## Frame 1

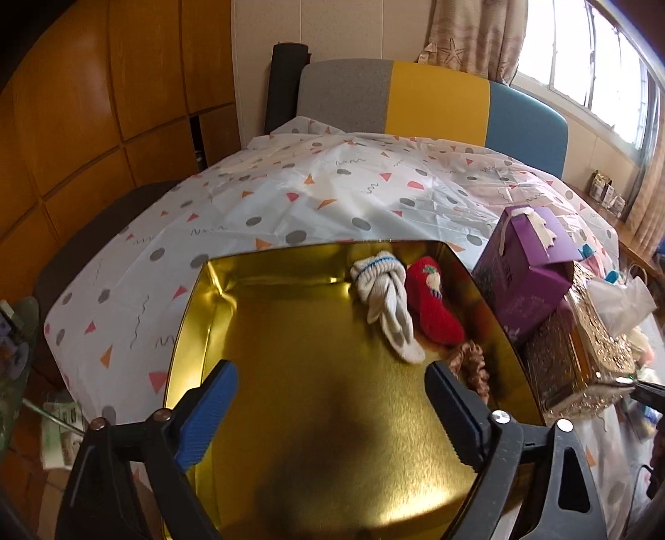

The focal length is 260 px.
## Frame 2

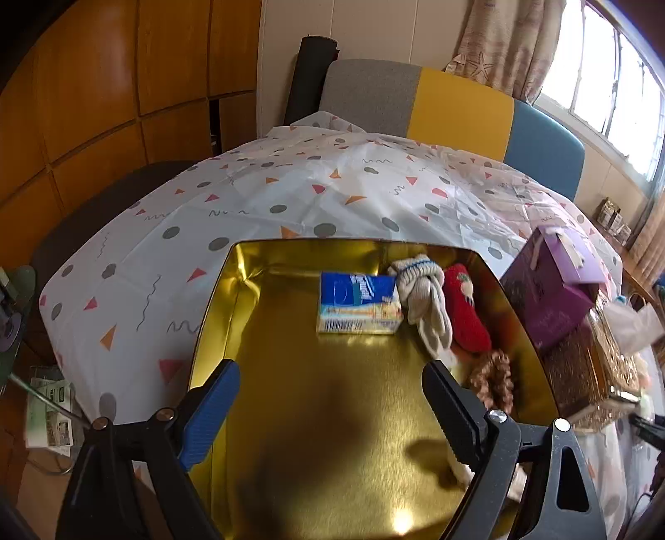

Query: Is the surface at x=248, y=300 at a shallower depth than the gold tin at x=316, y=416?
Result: No
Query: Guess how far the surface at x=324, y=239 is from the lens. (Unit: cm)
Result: Depth: 25.6 centimetres.
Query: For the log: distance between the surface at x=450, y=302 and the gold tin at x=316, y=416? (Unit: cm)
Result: The distance is about 16.9 centimetres.
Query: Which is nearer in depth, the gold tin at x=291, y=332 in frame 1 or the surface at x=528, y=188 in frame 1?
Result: That would be the gold tin at x=291, y=332 in frame 1.
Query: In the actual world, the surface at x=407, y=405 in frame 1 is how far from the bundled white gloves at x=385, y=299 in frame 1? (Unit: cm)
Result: Roughly 9.6 centimetres in a straight line.
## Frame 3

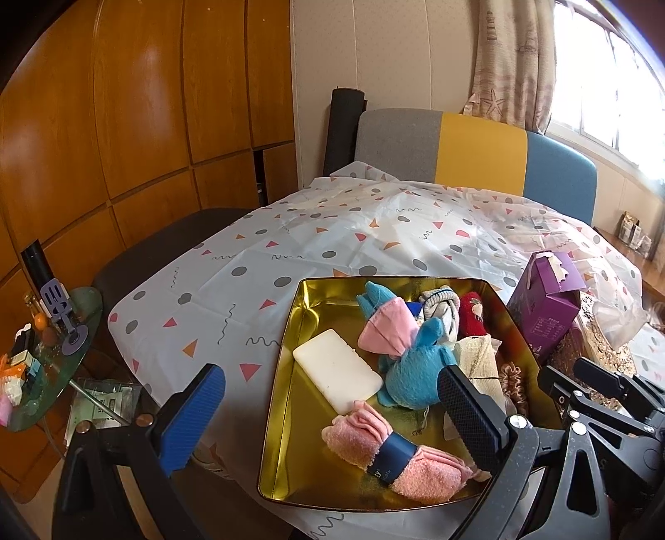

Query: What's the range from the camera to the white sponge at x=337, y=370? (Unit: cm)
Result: 26.6 centimetres.
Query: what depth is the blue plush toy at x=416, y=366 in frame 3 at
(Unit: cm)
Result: Roughly 21.7 centimetres.
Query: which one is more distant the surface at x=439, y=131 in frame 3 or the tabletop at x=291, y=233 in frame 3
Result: The surface at x=439, y=131 in frame 3, it's more distant.
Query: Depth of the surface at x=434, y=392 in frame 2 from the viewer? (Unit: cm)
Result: 9.4 centimetres, roughly.
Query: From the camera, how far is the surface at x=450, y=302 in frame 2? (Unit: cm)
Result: About 24.0 centimetres from the camera.
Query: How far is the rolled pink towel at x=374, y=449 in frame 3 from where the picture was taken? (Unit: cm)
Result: Around 17.2 centimetres.
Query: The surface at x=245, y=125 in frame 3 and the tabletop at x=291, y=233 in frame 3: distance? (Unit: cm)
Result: Close to 87.1 centimetres.
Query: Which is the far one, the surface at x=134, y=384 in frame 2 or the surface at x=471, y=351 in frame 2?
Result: The surface at x=471, y=351 in frame 2 sits farther back.
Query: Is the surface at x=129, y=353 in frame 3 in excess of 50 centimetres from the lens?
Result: No
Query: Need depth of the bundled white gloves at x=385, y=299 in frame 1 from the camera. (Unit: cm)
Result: Close to 22.4 centimetres.
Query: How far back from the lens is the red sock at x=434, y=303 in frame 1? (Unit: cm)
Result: 23.5 centimetres from the camera.
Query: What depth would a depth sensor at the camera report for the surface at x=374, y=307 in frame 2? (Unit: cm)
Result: Around 22.0 centimetres.
